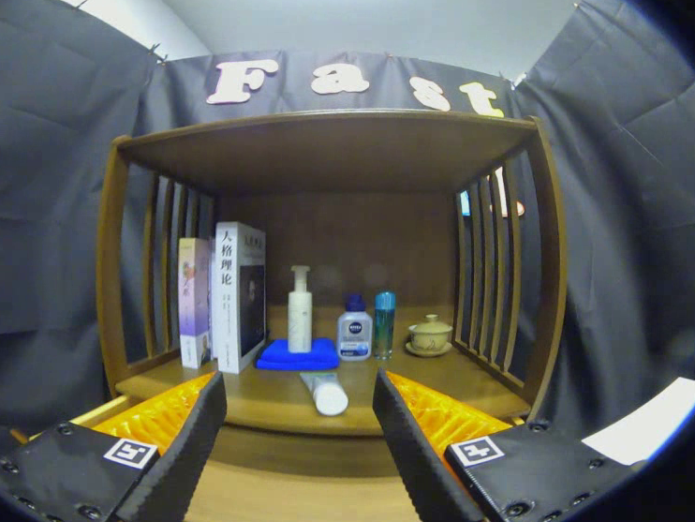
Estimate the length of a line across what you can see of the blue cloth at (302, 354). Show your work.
True size ≈ 12.3 cm
Edges: (259, 355), (336, 354)
Size in the image = √((336 − 259)² + (355 − 354)²) = 77 px
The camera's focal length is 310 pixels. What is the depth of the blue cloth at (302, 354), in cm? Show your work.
Distance from the camera = focal length × true size / size in the image = 310 × 12.3 / 77 = 49.5 cm
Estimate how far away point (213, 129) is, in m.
0.320
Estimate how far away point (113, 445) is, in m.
0.061
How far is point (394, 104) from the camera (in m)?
1.070
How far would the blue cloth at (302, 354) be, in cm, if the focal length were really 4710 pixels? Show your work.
Distance from the camera = focal length × true size / size in the image = 4710 × 12.3 / 77 = 752.4 cm
